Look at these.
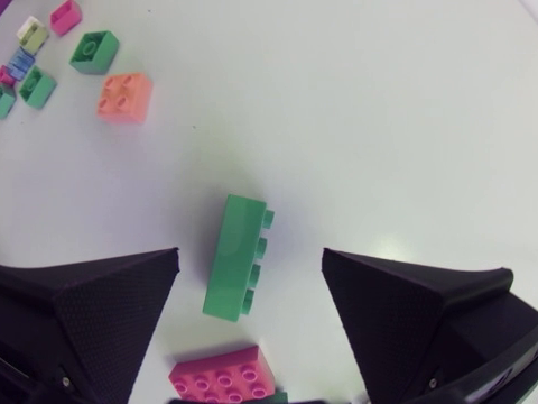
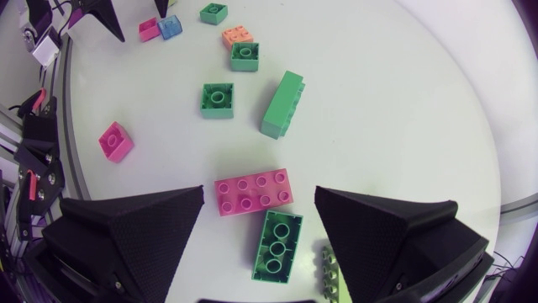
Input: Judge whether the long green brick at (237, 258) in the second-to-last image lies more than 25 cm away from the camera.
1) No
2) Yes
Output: 1
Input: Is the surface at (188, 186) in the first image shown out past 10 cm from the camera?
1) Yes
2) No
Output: 1
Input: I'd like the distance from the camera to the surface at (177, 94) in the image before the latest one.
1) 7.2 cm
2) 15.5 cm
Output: 2
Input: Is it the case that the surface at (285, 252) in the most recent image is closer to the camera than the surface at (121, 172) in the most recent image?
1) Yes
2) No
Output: 1
